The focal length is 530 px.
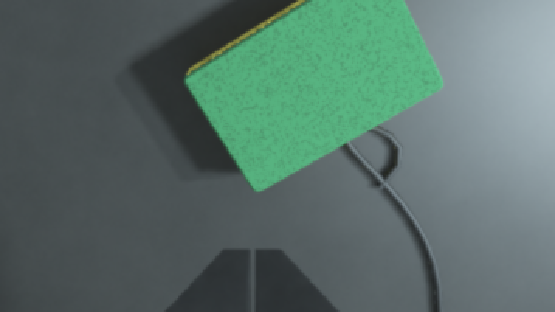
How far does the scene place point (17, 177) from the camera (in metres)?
0.258

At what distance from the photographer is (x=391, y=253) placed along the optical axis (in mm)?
286

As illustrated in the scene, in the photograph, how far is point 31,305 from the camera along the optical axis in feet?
0.916

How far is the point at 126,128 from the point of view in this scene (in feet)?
0.835

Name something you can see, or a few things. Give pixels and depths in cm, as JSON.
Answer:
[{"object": "sponge", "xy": [315, 75], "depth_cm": 22.7}]

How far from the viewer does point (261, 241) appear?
0.278m

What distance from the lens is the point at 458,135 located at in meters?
0.269
